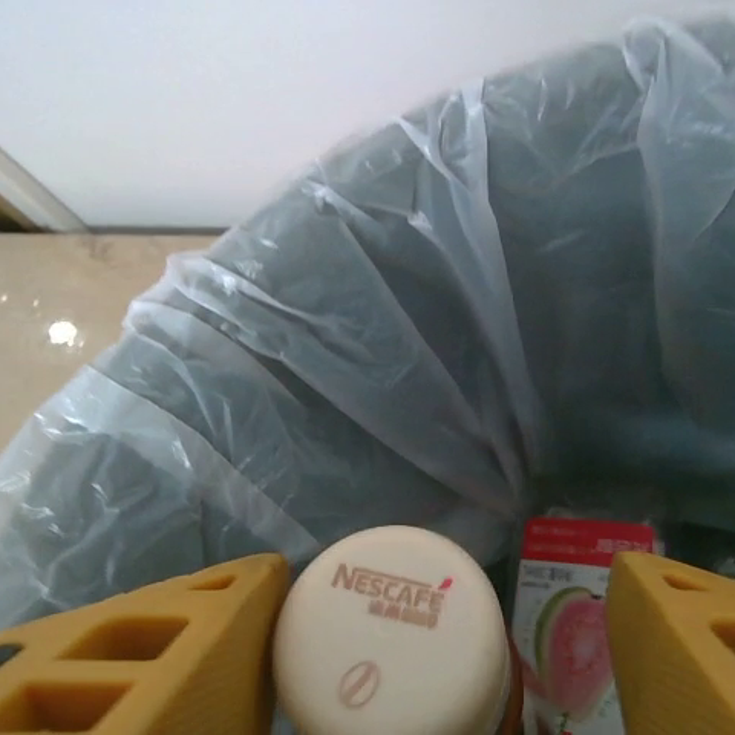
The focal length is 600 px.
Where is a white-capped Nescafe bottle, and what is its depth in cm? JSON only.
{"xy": [391, 636], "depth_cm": 7.7}
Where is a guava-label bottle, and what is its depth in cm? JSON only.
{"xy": [573, 628], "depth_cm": 22.4}
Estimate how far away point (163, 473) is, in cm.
11.1
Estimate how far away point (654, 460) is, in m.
0.230
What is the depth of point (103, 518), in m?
0.104
